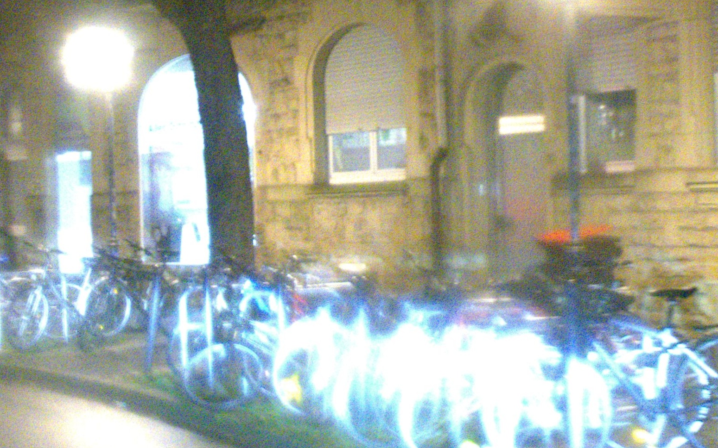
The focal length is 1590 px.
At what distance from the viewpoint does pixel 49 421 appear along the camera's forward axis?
12.2 metres

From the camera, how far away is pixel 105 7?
25.0m

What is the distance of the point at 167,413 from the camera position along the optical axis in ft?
42.2

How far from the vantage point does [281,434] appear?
11.0 m

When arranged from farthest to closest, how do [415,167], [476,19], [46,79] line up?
[46,79], [415,167], [476,19]

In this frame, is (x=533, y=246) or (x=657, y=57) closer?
(x=657, y=57)

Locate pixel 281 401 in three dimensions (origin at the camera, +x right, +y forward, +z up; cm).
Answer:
(-55, 1122, -125)

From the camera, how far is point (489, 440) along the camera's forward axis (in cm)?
887

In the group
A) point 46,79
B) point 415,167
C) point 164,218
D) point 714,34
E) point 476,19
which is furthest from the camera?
point 46,79

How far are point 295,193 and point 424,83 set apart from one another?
3218mm

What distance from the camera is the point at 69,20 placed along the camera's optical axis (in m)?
25.5

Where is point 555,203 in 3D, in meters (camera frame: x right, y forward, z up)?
(2.17, 17.53, 0.22)

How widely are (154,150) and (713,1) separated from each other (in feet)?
36.2

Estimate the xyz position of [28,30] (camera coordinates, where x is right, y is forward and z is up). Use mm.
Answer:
(-5446, 26079, 3161)

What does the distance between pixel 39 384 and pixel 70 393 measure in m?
0.78

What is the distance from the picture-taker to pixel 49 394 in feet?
46.2

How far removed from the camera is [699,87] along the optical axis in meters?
15.4

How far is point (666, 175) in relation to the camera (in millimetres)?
15870

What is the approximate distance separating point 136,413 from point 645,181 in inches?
233

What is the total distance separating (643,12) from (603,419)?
755 cm

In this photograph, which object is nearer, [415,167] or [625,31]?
[625,31]

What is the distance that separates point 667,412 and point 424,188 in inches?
416

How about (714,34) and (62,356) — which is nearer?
(714,34)
